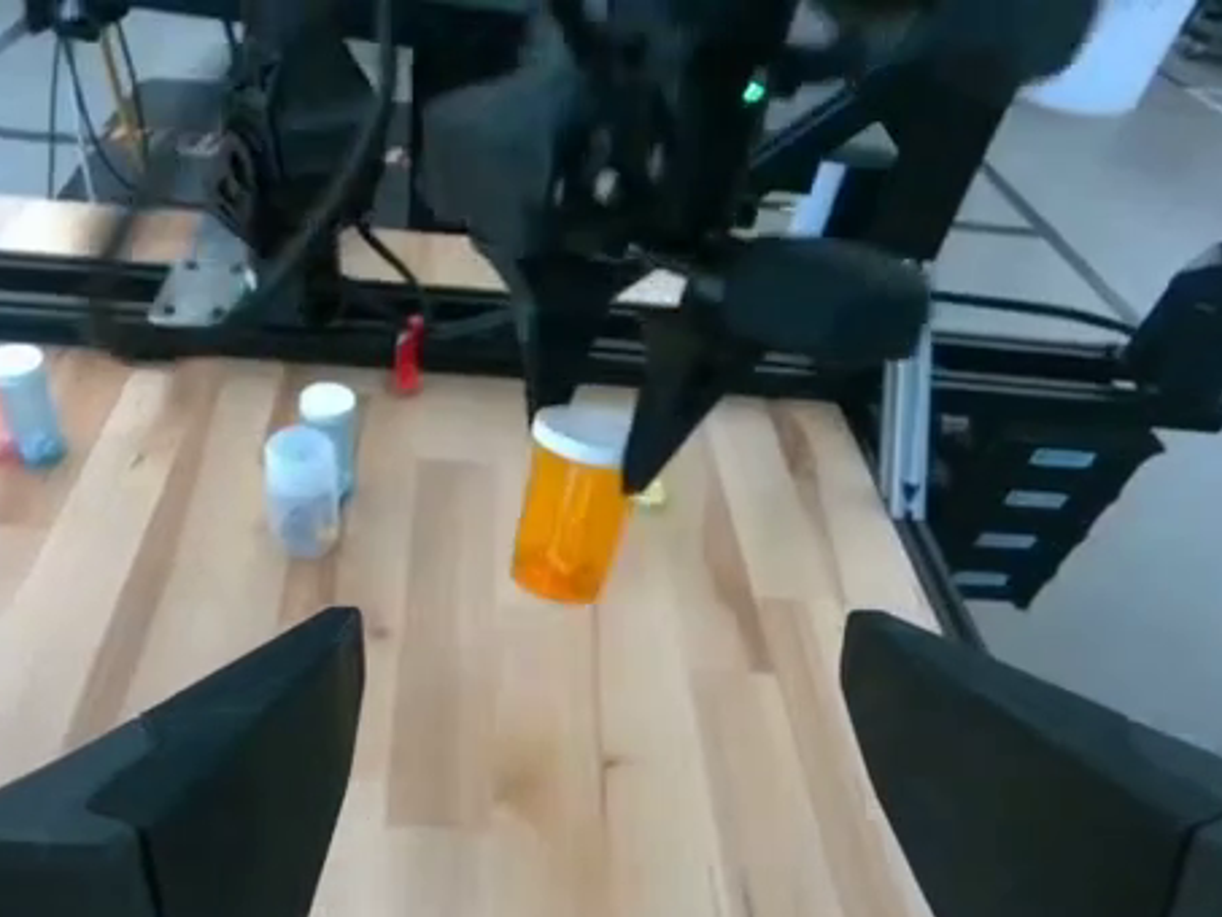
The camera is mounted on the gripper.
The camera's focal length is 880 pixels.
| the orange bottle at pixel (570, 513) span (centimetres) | 7.5 |
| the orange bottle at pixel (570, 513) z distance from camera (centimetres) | 31.2 |
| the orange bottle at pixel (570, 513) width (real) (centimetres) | 4.1 |
